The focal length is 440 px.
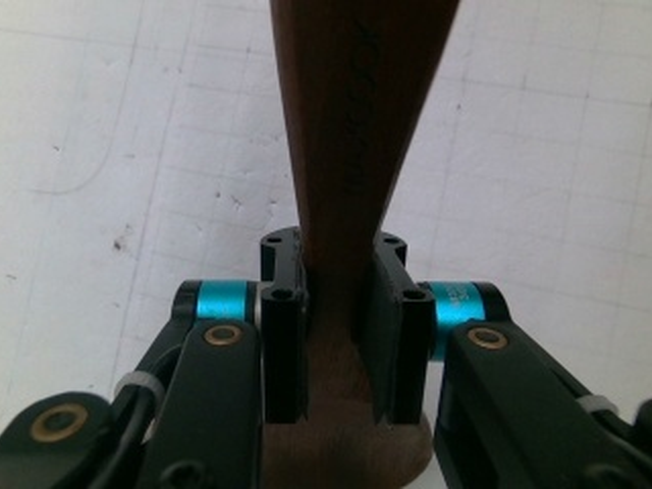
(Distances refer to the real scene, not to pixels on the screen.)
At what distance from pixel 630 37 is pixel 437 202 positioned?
101 mm

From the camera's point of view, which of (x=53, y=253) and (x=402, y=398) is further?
(x=53, y=253)

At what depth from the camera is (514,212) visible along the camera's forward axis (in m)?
0.185

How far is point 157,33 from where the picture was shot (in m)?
0.202

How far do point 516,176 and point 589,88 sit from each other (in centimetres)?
4.6

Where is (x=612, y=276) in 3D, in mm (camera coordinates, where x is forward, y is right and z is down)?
(181, 111, 12)

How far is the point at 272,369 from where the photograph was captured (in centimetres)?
7.6

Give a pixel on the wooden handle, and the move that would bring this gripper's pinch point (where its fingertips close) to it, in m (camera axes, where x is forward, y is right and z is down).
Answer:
[359,123], offset (-0.055, 0.005, -0.023)

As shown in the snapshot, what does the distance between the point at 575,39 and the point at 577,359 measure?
0.129 metres

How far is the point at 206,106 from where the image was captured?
19.8cm

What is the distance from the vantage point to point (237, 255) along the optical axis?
0.629 ft

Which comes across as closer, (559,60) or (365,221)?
(365,221)

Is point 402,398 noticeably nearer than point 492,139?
Yes

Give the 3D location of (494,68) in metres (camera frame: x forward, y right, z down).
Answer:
(0.190, 0.070, -0.074)

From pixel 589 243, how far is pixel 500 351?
0.140 m

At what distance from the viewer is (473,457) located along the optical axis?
2.59 inches

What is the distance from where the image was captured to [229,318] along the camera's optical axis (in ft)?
0.256

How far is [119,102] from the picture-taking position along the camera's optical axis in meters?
0.201
